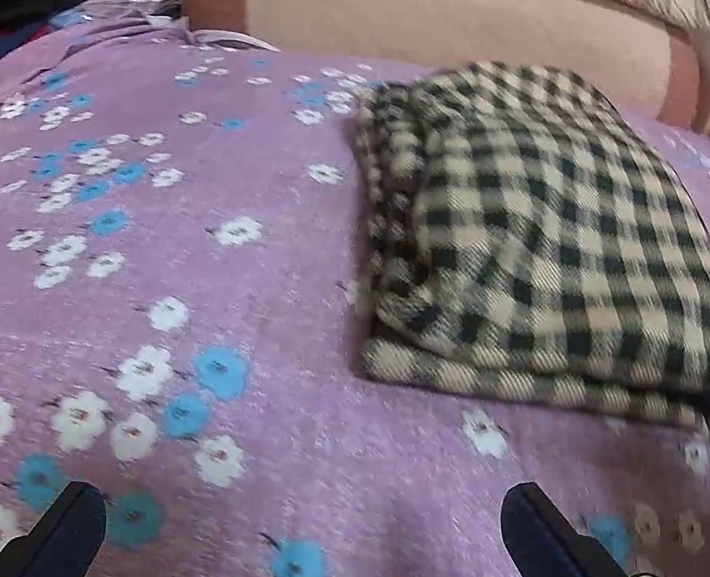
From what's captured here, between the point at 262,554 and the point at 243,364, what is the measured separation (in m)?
0.082

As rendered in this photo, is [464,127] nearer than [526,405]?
No

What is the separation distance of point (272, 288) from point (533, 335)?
0.123m

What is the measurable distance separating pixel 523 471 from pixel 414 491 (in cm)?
4.7

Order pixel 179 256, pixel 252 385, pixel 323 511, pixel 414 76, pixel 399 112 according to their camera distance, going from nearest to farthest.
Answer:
pixel 323 511
pixel 252 385
pixel 179 256
pixel 399 112
pixel 414 76

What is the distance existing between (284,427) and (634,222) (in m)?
0.217

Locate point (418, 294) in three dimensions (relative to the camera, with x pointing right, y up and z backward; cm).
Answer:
(2.4, -0.2, -17.8)

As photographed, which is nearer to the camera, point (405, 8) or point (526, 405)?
point (526, 405)

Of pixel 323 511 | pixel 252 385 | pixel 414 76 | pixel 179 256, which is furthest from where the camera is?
pixel 414 76

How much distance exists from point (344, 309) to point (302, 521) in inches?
4.12

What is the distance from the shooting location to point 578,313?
0.193 meters

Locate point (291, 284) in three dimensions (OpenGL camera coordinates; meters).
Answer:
(-0.031, 0.002, -0.230)

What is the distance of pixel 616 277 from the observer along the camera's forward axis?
0.210m

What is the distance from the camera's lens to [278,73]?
1.491ft

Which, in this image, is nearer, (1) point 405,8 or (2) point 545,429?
(2) point 545,429

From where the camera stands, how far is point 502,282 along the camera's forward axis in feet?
0.658

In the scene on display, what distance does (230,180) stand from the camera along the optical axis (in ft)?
0.960

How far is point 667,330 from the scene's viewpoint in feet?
0.577

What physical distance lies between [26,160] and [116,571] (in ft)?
1.067

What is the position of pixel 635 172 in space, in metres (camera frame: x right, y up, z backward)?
(0.178, 0.078, -0.252)

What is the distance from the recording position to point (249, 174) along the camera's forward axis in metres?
0.300

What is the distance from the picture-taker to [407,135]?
281 mm

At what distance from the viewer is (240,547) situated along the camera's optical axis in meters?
0.133
